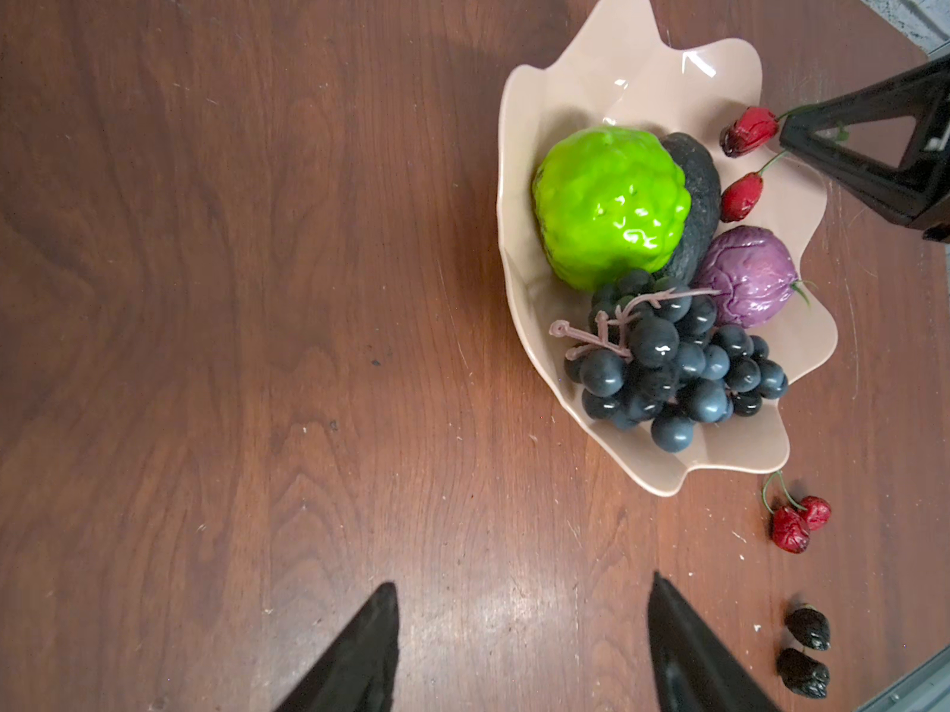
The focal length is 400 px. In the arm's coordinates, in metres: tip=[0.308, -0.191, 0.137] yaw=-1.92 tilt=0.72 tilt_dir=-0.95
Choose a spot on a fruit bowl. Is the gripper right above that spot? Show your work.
Fruit bowl: at (621, 80)
Going straight down, the gripper lands at: (412, 500)
Error right in the image ≈ 0.110 m
Error up in the image ≈ 0.232 m
Image right, in the arm's axes = (cos(yaw), sin(yaw)) = (cos(-1.92), sin(-1.92)) = (-0.342, -0.940)
Image up, in the arm's axes = (-sin(yaw), cos(yaw)) = (0.940, -0.342)
Move = error right × image right + error up × image up = 0.110 × (-0.342, -0.940) + 0.232 × (0.940, -0.342) = (0.180, -0.183) m
New position = tip + move = (0.308, -0.191) + (0.180, -0.183) = (0.488, -0.374) m
Distance to move = √(0.180² + (-0.183)²) = 0.257 m
Lined up (within 0.02 m)? 0.257 ≥ 0.02, so no
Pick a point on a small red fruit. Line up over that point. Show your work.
Small red fruit: at (756, 127)
Going straight down, the gripper lands at: (412, 500)
Error right in the image ≈ 0.203 m
Error up in the image ≈ 0.218 m
Image right, in the arm's axes = (cos(yaw), sin(yaw)) = (cos(-1.92), sin(-1.92)) = (-0.342, -0.940)
Image up, in the arm's axes = (-sin(yaw), cos(yaw)) = (0.940, -0.342)
Move = error right × image right + error up × image up = 0.203 × (-0.342, -0.940) + 0.218 × (0.940, -0.342) = (0.135, -0.265) m
New position = tip + move = (0.308, -0.191) + (0.135, -0.265) = (0.443, -0.456) m
Distance to move = √(0.135² + (-0.265)²) = 0.297 m
Lined up before moving (within 0.02 m)? 0.297 ≥ 0.02, so no
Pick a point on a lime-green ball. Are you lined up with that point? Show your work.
Lime-green ball: at (609, 194)
Going straight down, the gripper lands at: (412, 500)
Error right in the image ≈ 0.074 m
Error up in the image ≈ 0.139 m
Image right, in the arm's axes = (cos(yaw), sin(yaw)) = (cos(-1.92), sin(-1.92)) = (-0.342, -0.940)
Image up, in the arm's axes = (-sin(yaw), cos(yaw)) = (0.940, -0.342)
Move = error right × image right + error up × image up = 0.074 × (-0.342, -0.940) + 0.139 × (0.940, -0.342) = (0.105, -0.117) m
New position = tip + move = (0.308, -0.191) + (0.105, -0.117) = (0.413, -0.308) m
Distance to move = √(0.105² + (-0.117)²) = 0.157 m
Lined up (within 0.02 m)? 0.157 ≥ 0.02, so no
